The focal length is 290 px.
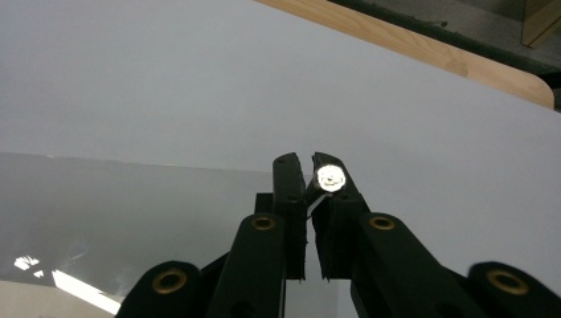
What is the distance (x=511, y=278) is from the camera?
0.189ft

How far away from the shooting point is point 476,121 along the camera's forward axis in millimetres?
258

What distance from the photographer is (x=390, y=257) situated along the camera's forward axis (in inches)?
2.39

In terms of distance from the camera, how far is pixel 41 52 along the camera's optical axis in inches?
10.10

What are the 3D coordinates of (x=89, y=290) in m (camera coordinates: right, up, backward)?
(-0.122, -0.084, -0.182)

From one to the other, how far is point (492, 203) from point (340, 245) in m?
0.213

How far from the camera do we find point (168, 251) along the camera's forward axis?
0.195 meters

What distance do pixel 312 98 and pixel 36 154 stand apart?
0.224m

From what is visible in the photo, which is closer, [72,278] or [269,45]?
[72,278]

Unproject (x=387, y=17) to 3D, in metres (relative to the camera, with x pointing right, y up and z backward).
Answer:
(0.437, 0.575, -1.158)

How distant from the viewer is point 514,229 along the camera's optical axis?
0.719ft

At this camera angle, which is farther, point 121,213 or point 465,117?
point 465,117

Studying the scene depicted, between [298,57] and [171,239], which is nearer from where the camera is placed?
[171,239]

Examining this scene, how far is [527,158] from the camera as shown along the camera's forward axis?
0.246 m

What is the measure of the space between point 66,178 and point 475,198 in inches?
12.41

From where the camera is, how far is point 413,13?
3.856 feet

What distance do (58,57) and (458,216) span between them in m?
0.364

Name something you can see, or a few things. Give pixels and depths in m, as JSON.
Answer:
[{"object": "sheet", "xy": [134, 213], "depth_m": 0.204}]
